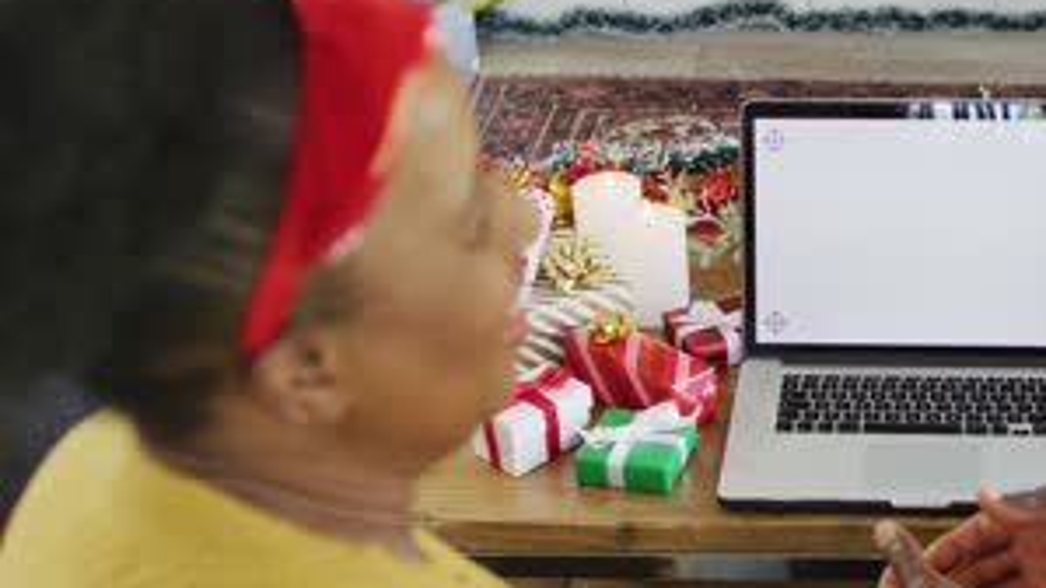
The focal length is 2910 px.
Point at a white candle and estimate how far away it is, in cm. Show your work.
Position in the image: (655, 260)
Opposite edges: (655, 204), (655, 327)
Size in the image = 327 - 204 = 123 px
Physical size ≈ 12.0 cm
Distance from the camera = focal length * physical size / size in the image = 2910 * 12.0 / 123 = 283.9 cm
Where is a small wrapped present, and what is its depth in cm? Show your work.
Position in the image: (638, 369)
Opposite edges: (568, 337), (715, 400)
Size in the image = sqrt((715 - 568)^2 + (400 - 337)^2) = 160 px
Physical size ≈ 14.8 cm
Distance from the camera = focal length * physical size / size in the image = 2910 * 14.8 / 160 = 269.2 cm
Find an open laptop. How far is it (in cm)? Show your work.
Position in the image: (921, 302)
Opposite edges: (848, 505), (995, 103)
Size in the image = sqrt((995 - 848)^2 + (505 - 103)^2) = 428 px
Physical size ≈ 40.0 cm
Distance from the camera = focal length * physical size / size in the image = 2910 * 40.0 / 428 = 272.0 cm
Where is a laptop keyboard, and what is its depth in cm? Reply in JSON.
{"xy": [925, 404], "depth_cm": 268.1}
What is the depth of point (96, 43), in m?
1.627
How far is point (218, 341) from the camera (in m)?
1.751
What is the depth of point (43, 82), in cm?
162.1
